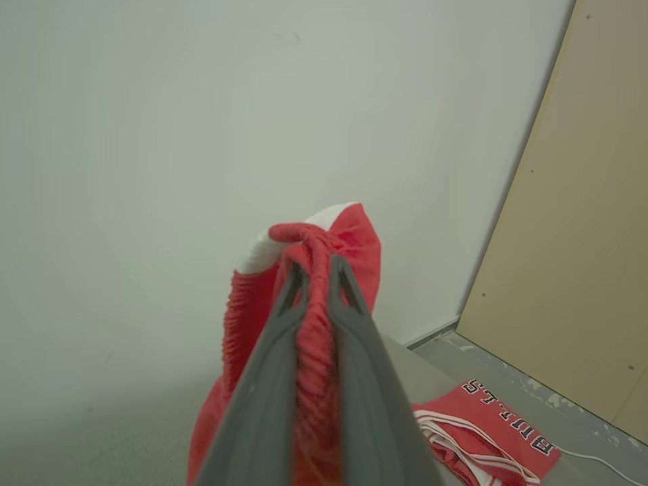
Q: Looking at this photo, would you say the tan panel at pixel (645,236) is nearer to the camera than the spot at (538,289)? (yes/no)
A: yes
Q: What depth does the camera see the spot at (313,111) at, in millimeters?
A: 587 mm
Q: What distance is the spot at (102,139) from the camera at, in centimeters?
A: 40 cm
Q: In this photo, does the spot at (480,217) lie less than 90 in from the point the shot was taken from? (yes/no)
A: yes
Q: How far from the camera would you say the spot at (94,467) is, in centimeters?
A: 32 cm
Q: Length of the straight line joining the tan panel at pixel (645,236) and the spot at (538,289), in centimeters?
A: 34 cm
